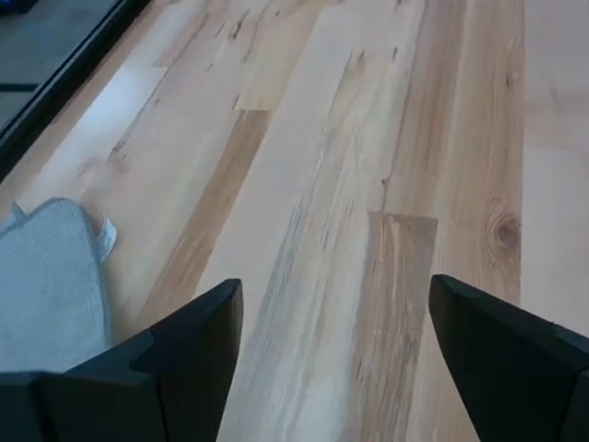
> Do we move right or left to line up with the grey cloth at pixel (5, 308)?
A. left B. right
A
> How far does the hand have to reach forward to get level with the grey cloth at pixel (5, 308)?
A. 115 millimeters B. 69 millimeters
A
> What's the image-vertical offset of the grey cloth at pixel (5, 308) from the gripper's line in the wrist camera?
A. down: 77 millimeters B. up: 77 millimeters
A
